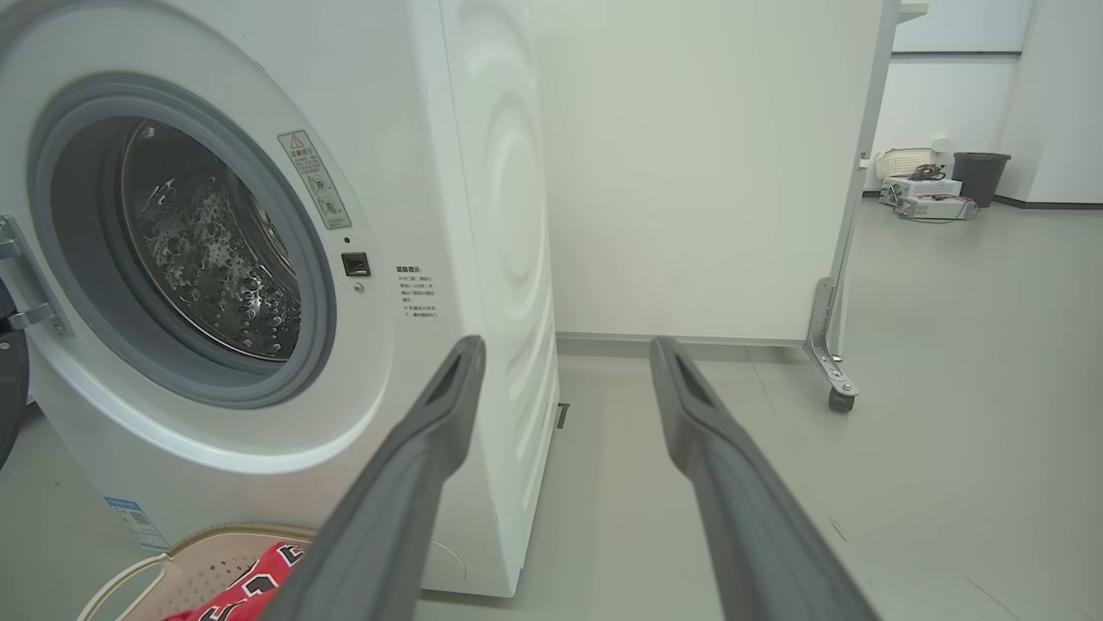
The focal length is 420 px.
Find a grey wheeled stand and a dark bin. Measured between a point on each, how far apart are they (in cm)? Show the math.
Grey wheeled stand: at (844, 391), depth ≈ 83.2 cm
Dark bin: at (978, 166), depth ≈ 273.3 cm
Difference across the image ≈ 270.8 cm
Depth difference = 273.3 - 83.2 = 190.1 cm
Distance = √(difference across the image² + depth difference²) = √(270.8² + 190.1²) = 330.9 cm
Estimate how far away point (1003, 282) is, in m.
1.423
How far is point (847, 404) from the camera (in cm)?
83.5
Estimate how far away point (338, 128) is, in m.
0.308
